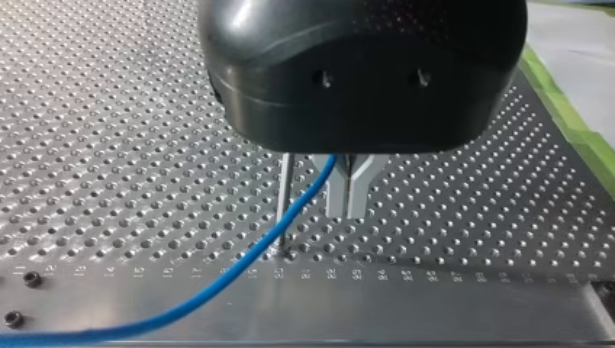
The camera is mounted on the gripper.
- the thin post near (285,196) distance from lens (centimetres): 30.4
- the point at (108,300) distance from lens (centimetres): 29.8
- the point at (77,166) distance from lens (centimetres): 38.4
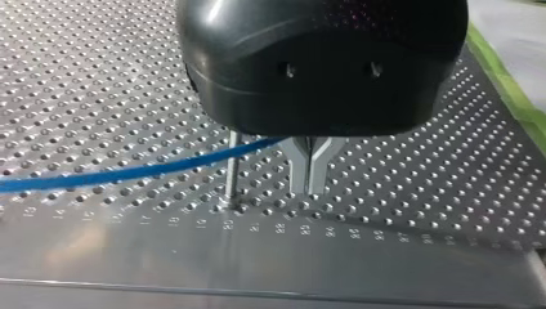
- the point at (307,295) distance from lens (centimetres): 26.4
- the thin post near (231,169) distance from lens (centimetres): 28.5
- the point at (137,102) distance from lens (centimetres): 38.4
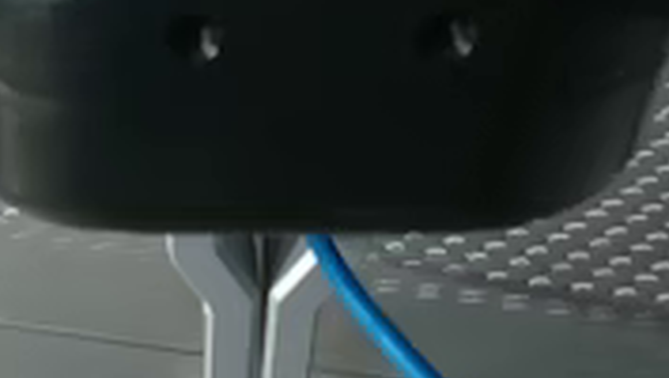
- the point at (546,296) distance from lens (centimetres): 56.5
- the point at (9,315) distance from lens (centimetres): 51.2
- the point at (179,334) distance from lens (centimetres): 51.8
